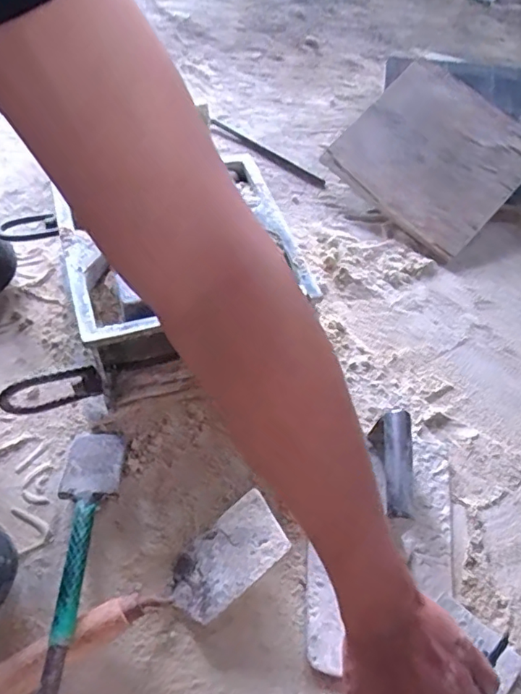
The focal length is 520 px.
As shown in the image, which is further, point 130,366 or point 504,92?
point 504,92

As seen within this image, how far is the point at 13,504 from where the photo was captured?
1.670ft

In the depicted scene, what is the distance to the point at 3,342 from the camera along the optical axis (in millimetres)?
613

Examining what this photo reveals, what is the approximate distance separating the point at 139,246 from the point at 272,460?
0.138 m

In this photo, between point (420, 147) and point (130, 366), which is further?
point (420, 147)

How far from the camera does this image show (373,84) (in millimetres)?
976

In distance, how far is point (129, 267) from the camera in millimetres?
242

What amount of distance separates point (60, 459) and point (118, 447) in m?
0.059

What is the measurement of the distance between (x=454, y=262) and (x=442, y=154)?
17.2cm

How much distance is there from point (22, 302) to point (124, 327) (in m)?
0.246

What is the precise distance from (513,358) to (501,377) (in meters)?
0.037

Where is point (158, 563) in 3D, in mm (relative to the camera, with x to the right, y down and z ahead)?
(-95, 202, 483)

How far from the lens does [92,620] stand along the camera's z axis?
1.388ft

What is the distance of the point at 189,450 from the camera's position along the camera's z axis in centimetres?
55.1

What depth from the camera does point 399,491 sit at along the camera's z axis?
17.91 inches

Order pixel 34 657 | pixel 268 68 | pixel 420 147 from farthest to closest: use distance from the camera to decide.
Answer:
1. pixel 268 68
2. pixel 420 147
3. pixel 34 657

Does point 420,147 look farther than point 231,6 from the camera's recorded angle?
No

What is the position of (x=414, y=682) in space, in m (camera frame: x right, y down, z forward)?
(0.103, 0.223, 0.334)

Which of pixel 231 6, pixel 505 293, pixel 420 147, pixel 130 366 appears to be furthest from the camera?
pixel 231 6

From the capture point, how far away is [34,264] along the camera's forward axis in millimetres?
687

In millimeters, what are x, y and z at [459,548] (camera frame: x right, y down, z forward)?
(196, 198, 497)

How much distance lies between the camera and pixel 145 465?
539 mm

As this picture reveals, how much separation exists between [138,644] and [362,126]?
29.25 inches
